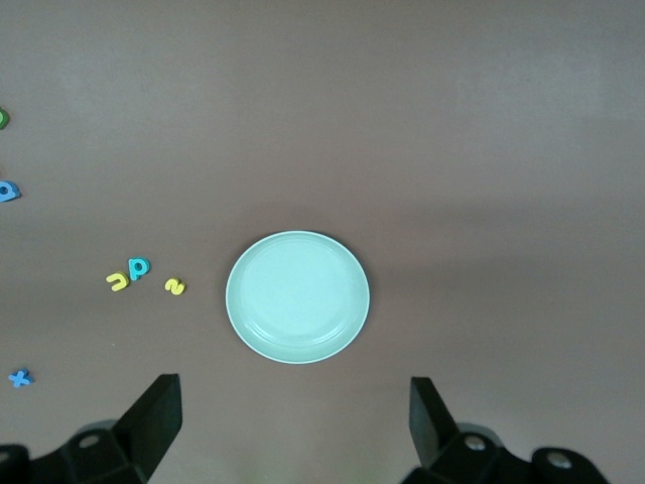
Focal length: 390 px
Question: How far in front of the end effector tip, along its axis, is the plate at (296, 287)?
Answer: Roughly 15.4 inches.

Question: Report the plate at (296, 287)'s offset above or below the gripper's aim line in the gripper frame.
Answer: 1.9 inches down.

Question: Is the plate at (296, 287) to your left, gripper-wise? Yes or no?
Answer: Yes

